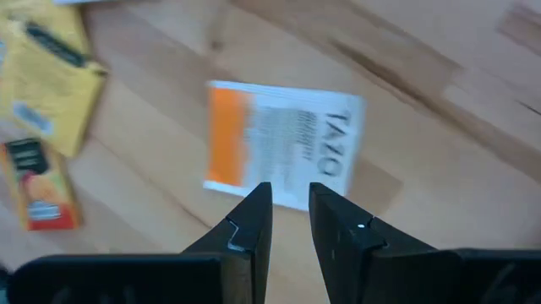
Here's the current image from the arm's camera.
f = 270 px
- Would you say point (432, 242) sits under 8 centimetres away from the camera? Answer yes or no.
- no
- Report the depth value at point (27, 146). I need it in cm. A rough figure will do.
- Close to 21 centimetres.
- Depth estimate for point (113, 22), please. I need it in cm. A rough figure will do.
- Roughly 16 centimetres from the viewpoint.
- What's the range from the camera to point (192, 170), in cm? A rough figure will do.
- 18 centimetres from the camera.
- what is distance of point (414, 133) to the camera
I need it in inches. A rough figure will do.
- Maybe 5 inches.
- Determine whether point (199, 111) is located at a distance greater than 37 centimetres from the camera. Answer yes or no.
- no
